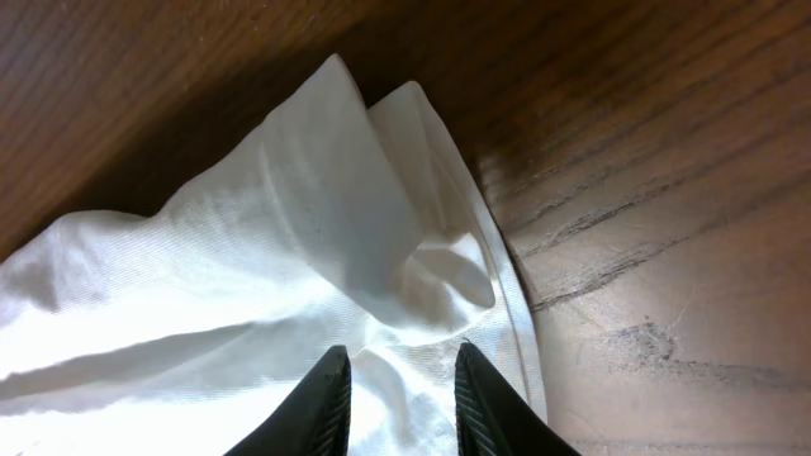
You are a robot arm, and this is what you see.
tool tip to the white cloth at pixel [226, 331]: 8.2 cm
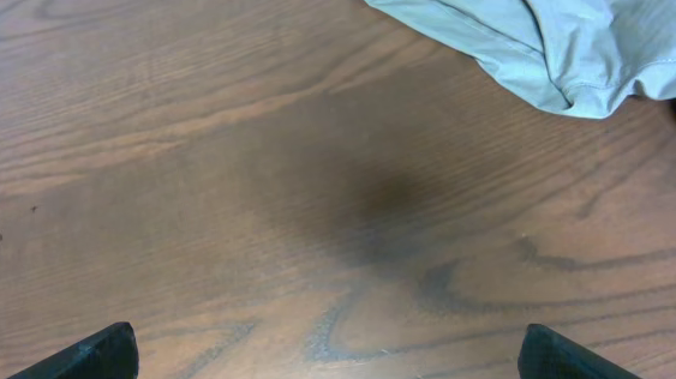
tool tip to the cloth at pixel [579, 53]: 35.7 cm
